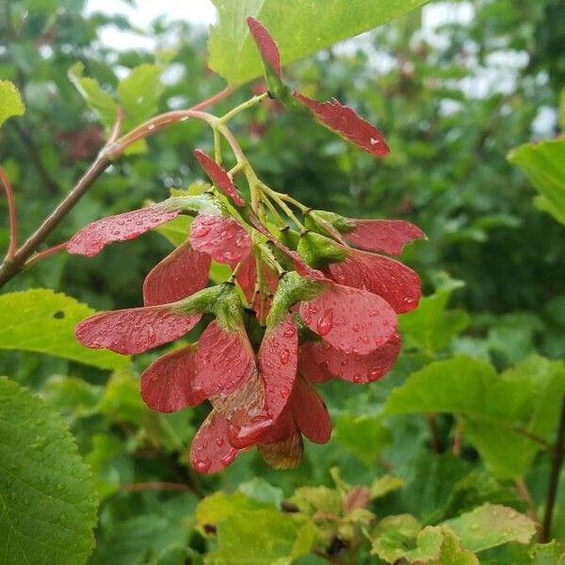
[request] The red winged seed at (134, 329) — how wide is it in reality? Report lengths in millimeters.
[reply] 7 millimeters
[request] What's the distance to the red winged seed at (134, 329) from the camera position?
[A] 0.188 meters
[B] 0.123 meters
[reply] [A] 0.188 meters
